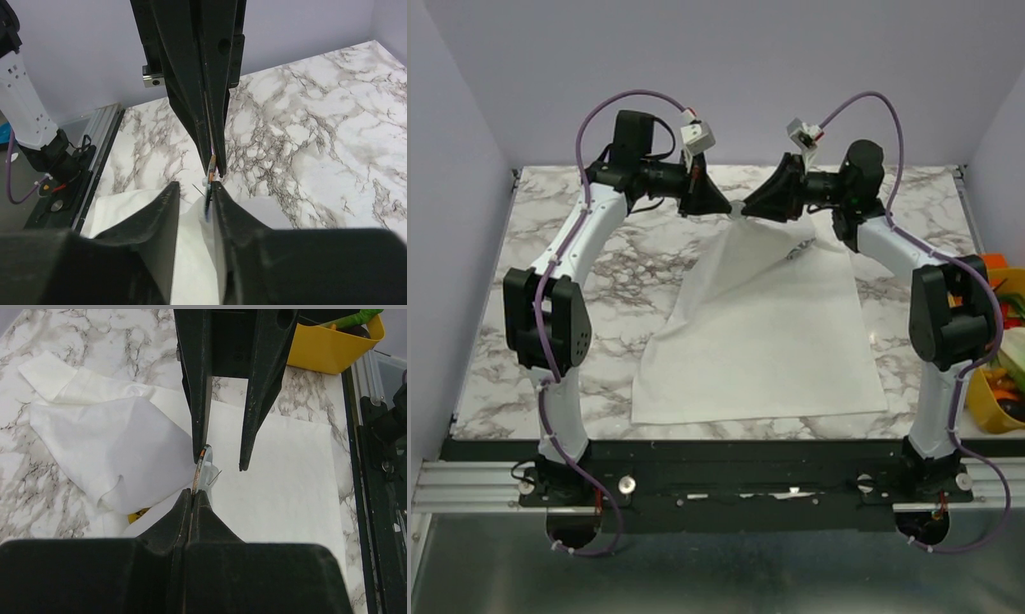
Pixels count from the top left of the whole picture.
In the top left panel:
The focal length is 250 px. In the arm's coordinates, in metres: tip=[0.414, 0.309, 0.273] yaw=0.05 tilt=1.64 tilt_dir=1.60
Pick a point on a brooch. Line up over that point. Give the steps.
Brooch: pixel (210, 173)
Spot straight below the gripper: (254, 298)
Error right in the image ≈ 0.007 m, after correcting for the viewing angle (in raw pixels, the point is left of the landing spot)
Error up in the image ≈ 0.017 m
Image right, in the arm's axes = (cos(yaw), sin(yaw)) = (cos(0.05), sin(0.05)) = (0.999, 0.050)
Image up, in the arm's axes = (-sin(yaw), cos(yaw)) = (-0.050, 0.999)
Move = error right · image right + error up · image up = 0.007 · (0.999, 0.050) + 0.017 · (-0.050, 0.999) = (0.006, 0.017) m
Target = tip + move = (0.414, 0.309) + (0.006, 0.017) = (0.420, 0.326) m
Distance to move = √(0.006² + 0.017²) = 0.018 m
Already lined up (within 0.02 m)? 0.018 < 0.02, so yes
